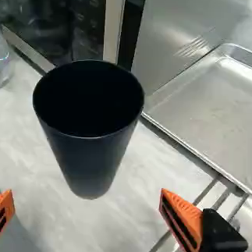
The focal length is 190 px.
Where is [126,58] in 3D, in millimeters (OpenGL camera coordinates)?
(-1, 77, -235)

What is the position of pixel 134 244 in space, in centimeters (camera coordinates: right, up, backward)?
(1.2, -15.3, -23.0)

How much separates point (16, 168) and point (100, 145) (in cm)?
21.3

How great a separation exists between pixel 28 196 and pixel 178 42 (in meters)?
0.323

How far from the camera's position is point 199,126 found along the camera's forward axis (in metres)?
0.371

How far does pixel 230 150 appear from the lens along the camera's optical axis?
0.345m

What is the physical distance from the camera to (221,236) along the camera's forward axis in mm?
118

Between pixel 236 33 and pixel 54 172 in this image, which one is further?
pixel 236 33

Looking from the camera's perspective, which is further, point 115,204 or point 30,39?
point 30,39

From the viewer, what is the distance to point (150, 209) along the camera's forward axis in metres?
0.262

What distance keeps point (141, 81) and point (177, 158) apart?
136 millimetres

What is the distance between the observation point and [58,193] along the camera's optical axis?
25.5 centimetres

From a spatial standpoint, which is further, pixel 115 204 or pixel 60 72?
pixel 115 204

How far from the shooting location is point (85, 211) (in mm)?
246

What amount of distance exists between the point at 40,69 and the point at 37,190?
29.5 centimetres

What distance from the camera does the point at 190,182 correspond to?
30.0cm

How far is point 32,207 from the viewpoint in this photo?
0.236 m
